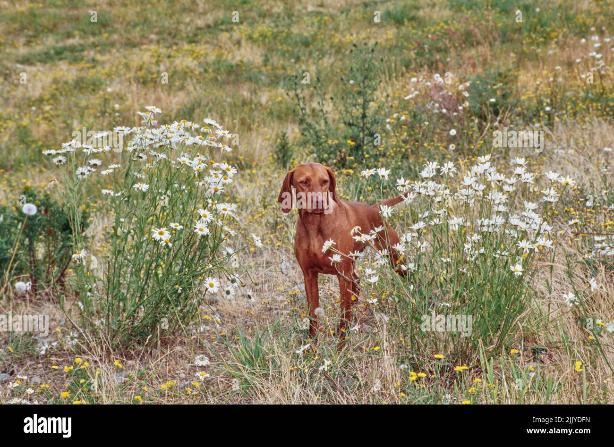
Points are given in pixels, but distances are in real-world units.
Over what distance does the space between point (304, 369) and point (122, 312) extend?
1.36 m

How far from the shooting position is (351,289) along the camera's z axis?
320cm

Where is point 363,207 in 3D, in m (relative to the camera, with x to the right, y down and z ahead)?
(0.34, -0.09, 3.42)

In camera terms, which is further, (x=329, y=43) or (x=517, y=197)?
(x=329, y=43)

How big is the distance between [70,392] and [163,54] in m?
12.6

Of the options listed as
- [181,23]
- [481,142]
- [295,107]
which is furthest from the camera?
[181,23]

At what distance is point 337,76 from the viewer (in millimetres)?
10766

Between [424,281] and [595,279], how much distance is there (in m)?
1.31

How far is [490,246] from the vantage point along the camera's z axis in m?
2.91

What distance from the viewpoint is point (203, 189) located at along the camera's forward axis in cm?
360

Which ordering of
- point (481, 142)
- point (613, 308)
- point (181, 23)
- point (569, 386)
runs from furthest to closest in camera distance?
1. point (181, 23)
2. point (481, 142)
3. point (613, 308)
4. point (569, 386)

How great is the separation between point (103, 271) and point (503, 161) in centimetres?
406

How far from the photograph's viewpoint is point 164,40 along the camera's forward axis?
54.9 feet

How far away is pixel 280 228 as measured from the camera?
5113 millimetres

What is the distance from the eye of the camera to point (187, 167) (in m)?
3.74

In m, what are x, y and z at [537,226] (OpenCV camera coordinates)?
(1.37, 0.02, 3.42)

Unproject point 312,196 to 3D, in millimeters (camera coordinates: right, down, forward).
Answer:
(30, -140, 2936)

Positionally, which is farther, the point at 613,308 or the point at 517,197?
the point at 517,197

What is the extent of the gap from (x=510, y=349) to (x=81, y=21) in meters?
20.2

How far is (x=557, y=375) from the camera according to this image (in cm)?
277

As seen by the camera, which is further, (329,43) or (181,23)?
(181,23)

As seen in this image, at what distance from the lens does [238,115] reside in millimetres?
8898

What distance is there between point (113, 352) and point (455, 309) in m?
2.02
